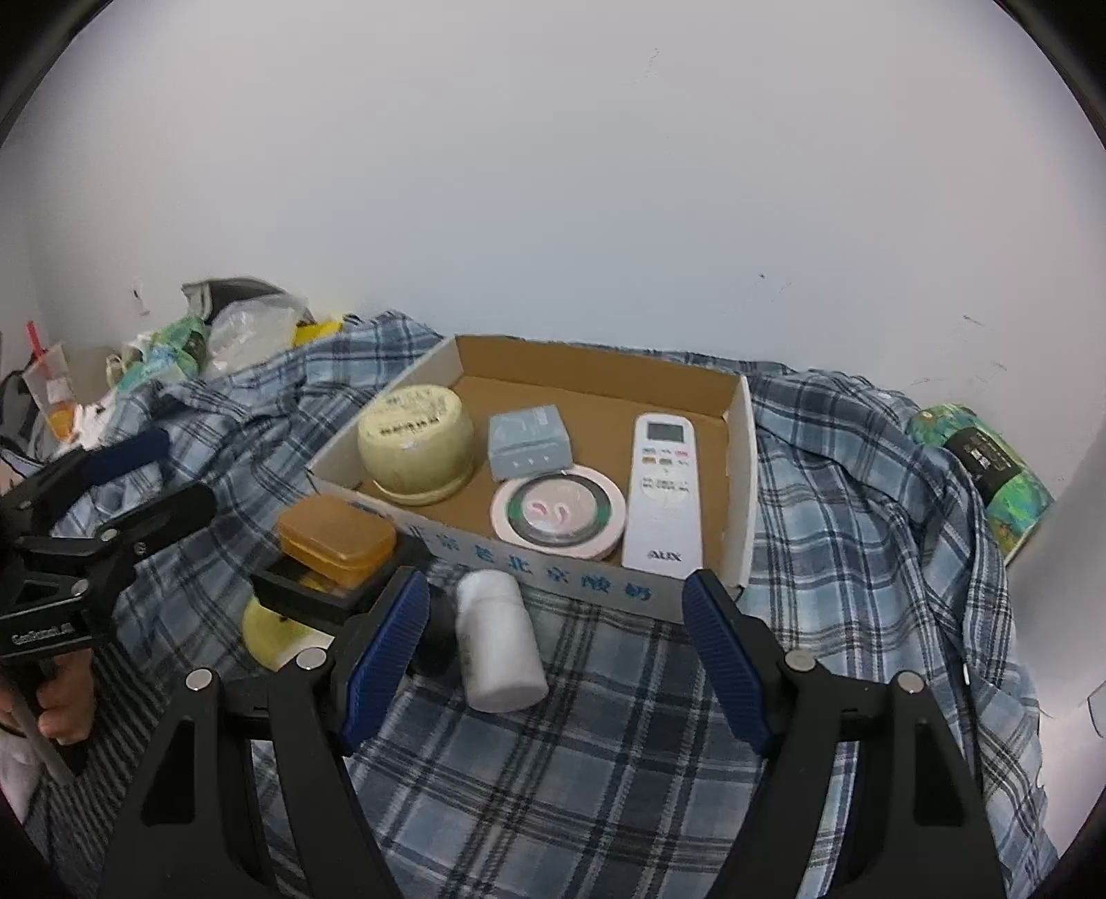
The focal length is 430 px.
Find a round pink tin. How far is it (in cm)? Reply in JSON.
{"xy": [557, 516], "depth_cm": 22.1}
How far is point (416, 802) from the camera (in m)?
0.125
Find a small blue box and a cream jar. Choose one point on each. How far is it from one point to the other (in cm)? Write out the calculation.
Small blue box: at (529, 440), depth ≈ 24.1 cm
Cream jar: at (415, 443), depth ≈ 22.4 cm
Difference across the image ≈ 6.2 cm
Depth difference = 24.1 − 22.4 = 1.7 cm
Total distance = √(difference across the image² + depth difference²) = √(6.2² + 1.7²) = 6.4 cm
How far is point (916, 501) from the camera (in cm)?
19.7
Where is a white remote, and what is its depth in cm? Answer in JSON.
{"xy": [661, 498], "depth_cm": 22.8}
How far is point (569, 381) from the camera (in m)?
0.334
